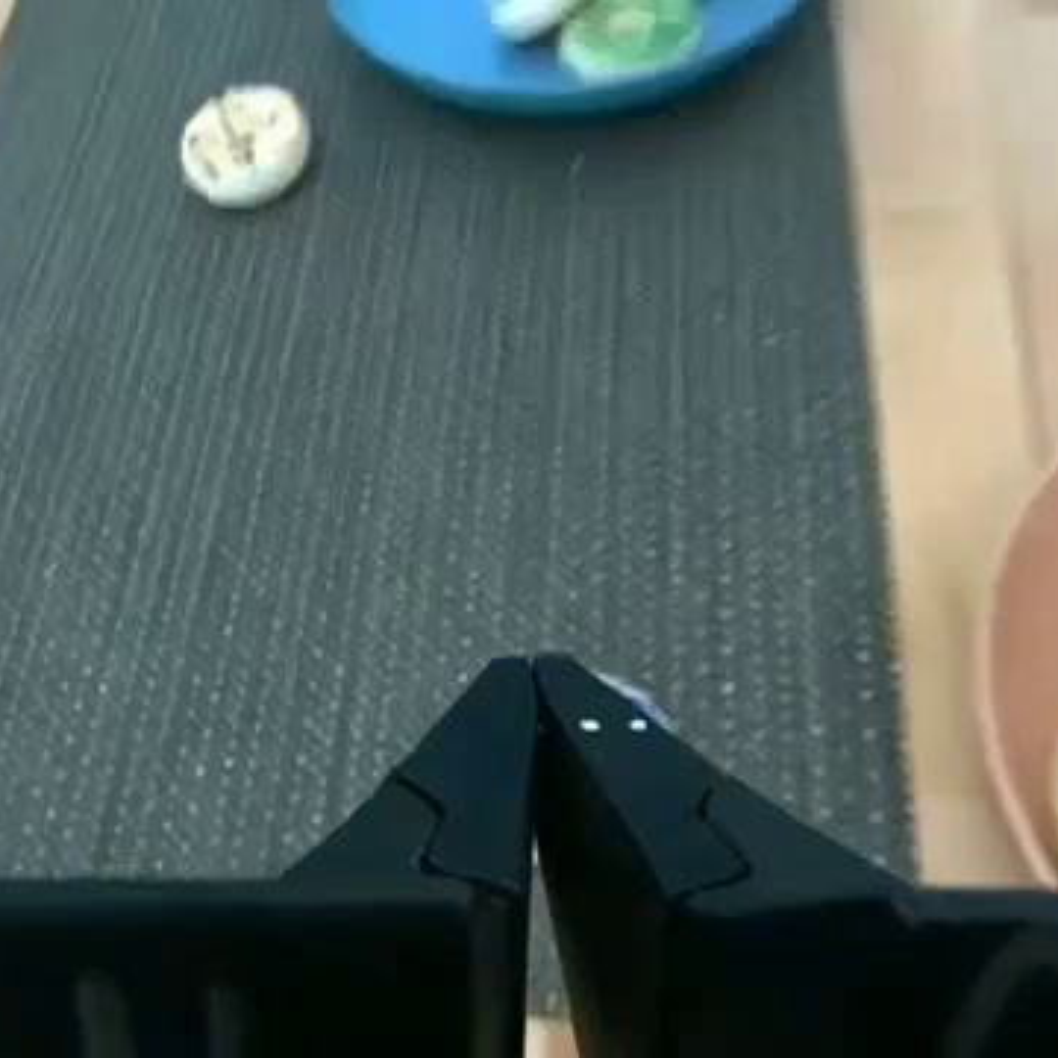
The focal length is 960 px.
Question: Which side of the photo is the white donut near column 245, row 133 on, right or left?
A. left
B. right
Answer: A

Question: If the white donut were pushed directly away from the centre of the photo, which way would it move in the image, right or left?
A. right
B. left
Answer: B

